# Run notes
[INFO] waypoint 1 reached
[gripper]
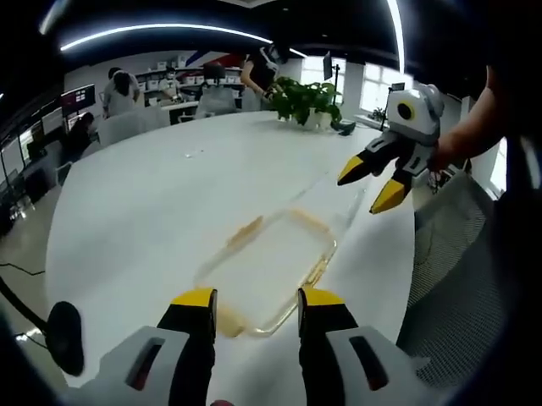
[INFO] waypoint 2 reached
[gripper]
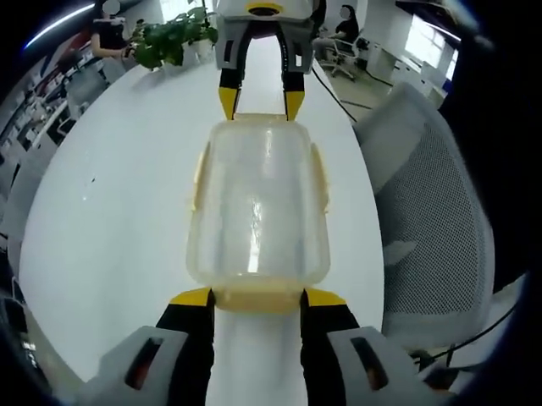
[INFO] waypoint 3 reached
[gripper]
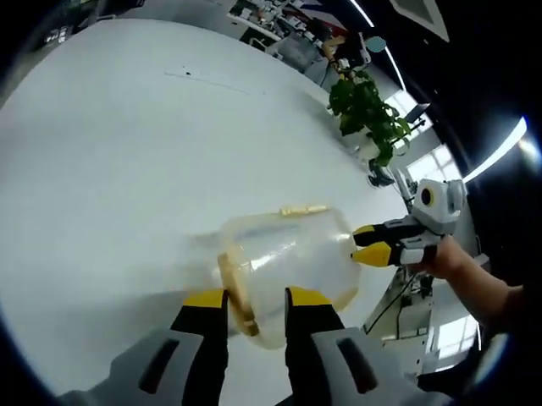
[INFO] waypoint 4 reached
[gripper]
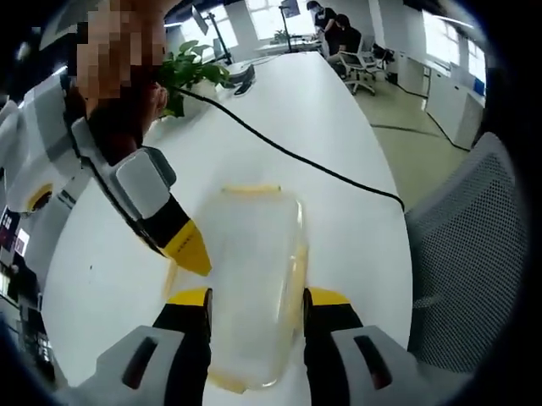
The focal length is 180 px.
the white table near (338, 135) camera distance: 32 centimeters
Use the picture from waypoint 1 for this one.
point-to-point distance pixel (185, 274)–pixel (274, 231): 14 centimeters
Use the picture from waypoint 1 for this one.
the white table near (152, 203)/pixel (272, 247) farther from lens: The white table near (152, 203)
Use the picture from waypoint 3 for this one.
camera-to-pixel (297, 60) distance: 187 centimeters
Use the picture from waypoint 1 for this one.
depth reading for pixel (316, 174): 43 centimeters
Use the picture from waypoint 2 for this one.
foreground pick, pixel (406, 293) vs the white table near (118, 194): Pixel (406, 293)
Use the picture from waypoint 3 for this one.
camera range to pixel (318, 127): 51 centimeters
